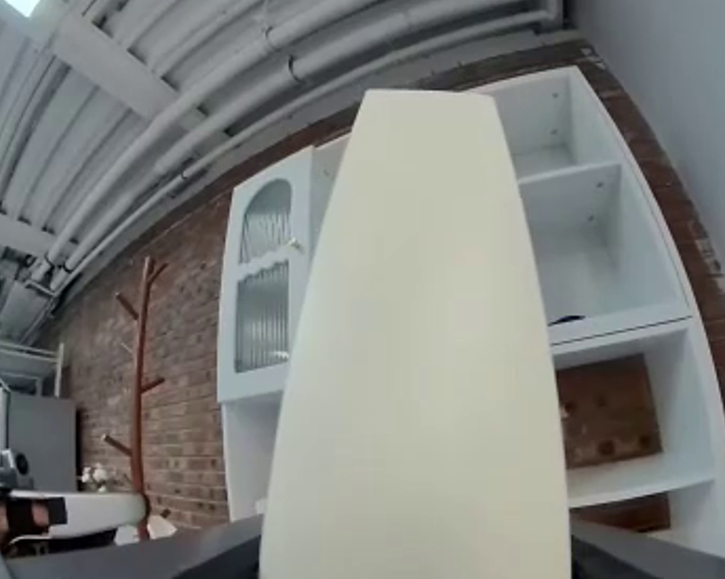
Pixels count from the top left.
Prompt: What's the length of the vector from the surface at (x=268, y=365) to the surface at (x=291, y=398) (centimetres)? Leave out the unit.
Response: 66.0

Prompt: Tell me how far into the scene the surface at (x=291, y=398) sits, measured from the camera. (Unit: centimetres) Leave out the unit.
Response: 7.5

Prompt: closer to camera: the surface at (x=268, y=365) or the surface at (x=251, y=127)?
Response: surface at (x=268, y=365)

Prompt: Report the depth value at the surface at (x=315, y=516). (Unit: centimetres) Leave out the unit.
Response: 5.7

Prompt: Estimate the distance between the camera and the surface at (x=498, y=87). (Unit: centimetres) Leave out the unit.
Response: 68.8

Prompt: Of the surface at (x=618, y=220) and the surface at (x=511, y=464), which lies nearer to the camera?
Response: surface at (x=511, y=464)

